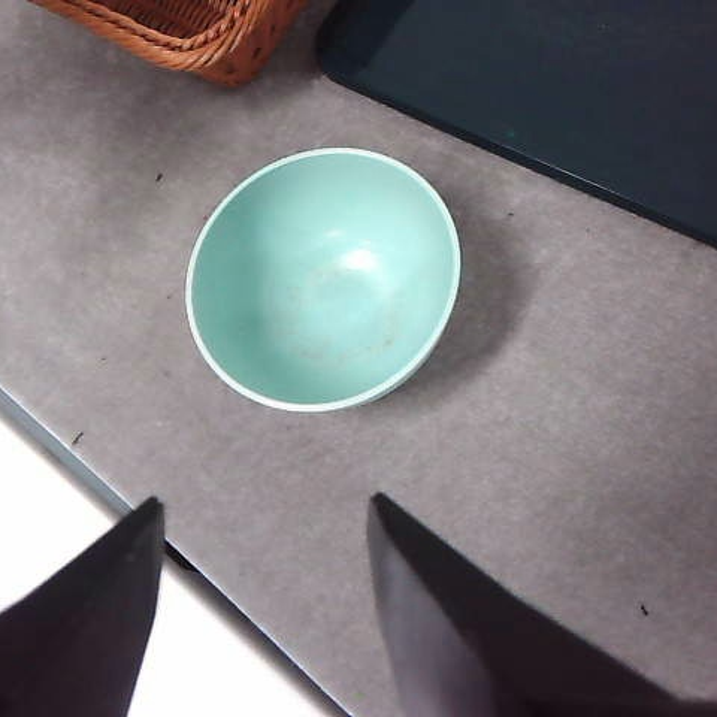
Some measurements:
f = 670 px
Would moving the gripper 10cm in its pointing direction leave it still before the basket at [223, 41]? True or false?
true
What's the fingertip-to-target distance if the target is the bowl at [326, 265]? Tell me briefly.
I'd put it at 24cm.
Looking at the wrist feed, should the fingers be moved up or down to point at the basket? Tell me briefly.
Up, in the camera frame.
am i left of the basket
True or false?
false
